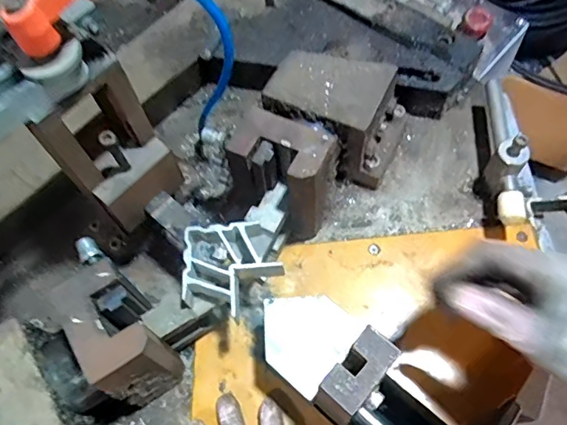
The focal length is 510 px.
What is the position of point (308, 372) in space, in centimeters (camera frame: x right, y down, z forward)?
(1.9, 12.3, 39.2)

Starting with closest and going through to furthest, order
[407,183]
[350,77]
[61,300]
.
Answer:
[61,300]
[350,77]
[407,183]

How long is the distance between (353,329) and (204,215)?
0.687 ft

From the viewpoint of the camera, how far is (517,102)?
1.31 meters

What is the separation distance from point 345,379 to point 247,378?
13.8cm

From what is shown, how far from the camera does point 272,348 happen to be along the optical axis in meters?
0.40

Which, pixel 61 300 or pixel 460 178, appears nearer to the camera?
pixel 61 300

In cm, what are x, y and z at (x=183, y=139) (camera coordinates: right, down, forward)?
(-11.4, -8.3, 58.0)

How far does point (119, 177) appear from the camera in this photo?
0.42 meters

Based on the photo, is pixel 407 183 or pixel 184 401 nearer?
pixel 184 401

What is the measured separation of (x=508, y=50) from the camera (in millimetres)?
690

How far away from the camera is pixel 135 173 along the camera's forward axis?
1.382 ft

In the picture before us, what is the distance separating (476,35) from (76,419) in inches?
24.93

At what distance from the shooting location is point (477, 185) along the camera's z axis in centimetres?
53.8

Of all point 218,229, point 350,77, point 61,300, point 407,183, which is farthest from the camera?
point 407,183

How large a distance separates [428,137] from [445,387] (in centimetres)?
26.7

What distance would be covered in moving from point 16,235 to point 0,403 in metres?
0.20

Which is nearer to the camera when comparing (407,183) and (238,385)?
(238,385)

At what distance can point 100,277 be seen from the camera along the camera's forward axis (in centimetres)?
37.8

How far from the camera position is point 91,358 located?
350mm

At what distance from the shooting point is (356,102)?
469mm

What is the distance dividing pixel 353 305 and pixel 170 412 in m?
0.19

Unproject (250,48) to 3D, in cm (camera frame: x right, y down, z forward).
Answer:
(-3.8, -18.9, 58.7)
